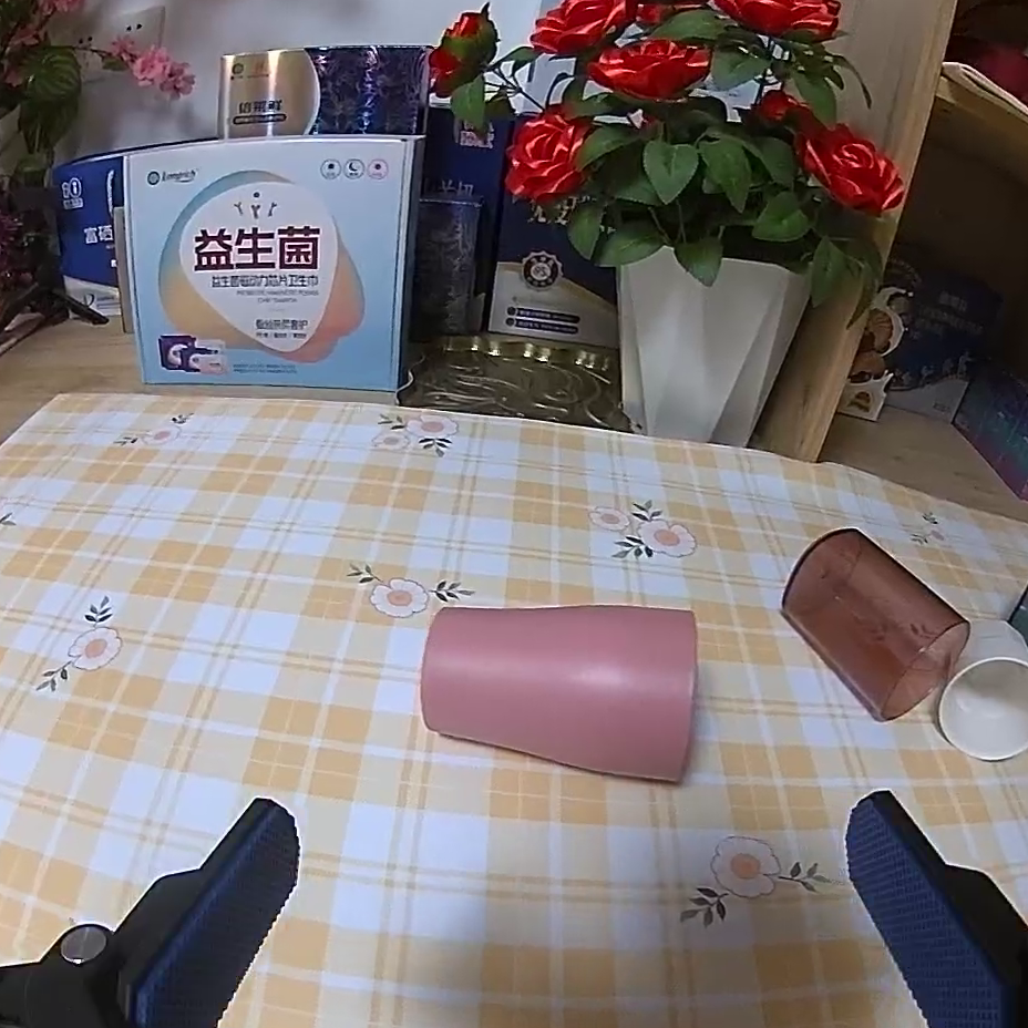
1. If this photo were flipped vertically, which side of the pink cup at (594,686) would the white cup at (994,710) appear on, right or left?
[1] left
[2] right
2
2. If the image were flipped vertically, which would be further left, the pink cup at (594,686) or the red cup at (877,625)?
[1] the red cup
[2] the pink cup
2
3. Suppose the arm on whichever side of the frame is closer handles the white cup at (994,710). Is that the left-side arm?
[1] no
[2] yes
1
